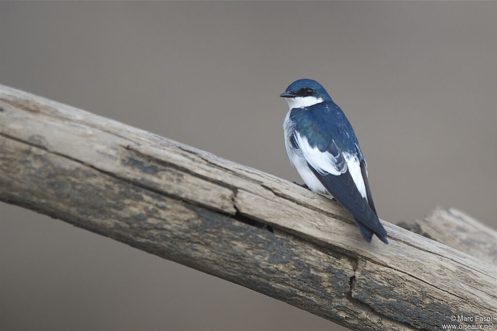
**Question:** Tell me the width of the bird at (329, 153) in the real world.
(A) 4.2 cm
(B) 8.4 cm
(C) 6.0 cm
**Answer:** A

